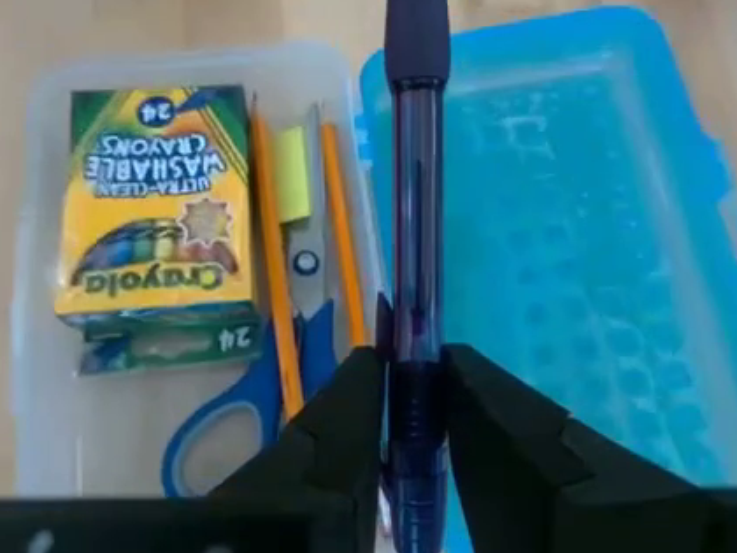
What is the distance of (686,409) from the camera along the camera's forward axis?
23.0cm

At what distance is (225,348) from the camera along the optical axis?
0.225 meters

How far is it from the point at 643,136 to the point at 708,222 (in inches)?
2.11

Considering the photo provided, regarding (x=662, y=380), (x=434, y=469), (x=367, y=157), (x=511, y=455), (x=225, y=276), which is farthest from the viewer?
(x=367, y=157)

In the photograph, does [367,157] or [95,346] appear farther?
[367,157]

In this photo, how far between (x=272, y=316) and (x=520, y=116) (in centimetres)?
15.1

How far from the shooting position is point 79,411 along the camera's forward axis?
223 millimetres

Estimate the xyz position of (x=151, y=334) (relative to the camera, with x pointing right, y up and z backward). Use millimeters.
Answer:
(-86, -23, -222)

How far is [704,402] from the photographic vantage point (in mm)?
229

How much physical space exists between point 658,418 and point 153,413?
0.203m

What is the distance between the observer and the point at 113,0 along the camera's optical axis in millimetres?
286

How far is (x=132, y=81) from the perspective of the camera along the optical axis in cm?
27.3

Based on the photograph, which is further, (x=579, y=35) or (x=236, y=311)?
(x=579, y=35)

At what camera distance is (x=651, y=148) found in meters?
0.257

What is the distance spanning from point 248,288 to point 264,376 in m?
0.038

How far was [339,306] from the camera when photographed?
239mm

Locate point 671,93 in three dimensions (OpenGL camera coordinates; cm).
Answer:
(13.2, 8.0, -24.8)

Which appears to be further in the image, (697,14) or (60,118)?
(697,14)

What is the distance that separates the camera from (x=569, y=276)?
0.817 feet

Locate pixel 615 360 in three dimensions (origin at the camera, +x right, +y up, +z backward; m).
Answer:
(0.103, -0.035, -0.238)

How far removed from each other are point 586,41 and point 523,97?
0.122 ft

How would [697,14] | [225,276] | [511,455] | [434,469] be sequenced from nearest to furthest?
[511,455], [434,469], [225,276], [697,14]

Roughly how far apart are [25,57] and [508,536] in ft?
1.004
